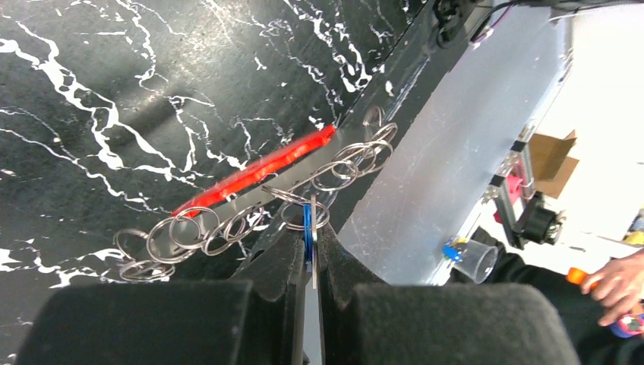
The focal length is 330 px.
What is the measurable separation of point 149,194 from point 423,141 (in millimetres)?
427

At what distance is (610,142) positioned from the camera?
6.692 ft

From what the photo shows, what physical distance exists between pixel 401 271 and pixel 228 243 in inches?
16.24

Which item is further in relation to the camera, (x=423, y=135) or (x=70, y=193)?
(x=423, y=135)

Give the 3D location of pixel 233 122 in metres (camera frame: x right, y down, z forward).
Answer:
(-0.082, -0.063, 0.328)

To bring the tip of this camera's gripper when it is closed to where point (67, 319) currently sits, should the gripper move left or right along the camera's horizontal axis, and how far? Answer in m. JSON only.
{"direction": "left", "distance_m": 0.022}

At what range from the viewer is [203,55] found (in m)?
0.289

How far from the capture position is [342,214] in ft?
1.578

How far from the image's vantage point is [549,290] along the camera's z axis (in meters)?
0.839

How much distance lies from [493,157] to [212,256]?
68.3cm

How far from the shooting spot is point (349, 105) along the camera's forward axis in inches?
16.57

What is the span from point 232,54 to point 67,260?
9.00 inches

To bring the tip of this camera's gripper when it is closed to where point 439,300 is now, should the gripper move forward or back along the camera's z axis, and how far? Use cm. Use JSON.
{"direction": "back", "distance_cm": 11.7}

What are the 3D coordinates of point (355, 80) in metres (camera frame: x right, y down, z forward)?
(0.050, -0.131, 0.413)

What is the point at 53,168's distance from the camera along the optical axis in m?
0.247

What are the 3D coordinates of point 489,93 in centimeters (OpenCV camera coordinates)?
(34.5, -18.2, 64.9)

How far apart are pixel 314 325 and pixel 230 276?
0.210 metres

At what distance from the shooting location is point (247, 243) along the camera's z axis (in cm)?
38.9

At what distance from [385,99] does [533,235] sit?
2.610 feet

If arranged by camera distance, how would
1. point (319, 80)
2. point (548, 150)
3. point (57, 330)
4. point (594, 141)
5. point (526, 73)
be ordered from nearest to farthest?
point (57, 330), point (319, 80), point (526, 73), point (548, 150), point (594, 141)

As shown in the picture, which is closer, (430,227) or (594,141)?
(430,227)

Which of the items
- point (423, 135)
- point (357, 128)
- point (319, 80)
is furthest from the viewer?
point (423, 135)

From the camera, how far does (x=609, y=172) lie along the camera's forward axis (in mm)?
2018

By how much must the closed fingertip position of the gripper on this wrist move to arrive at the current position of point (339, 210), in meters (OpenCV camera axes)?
(0.036, 0.018, 0.324)

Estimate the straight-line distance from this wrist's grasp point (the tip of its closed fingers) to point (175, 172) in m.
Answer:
0.206

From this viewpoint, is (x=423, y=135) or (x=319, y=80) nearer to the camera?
(x=319, y=80)

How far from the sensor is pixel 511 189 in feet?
2.850
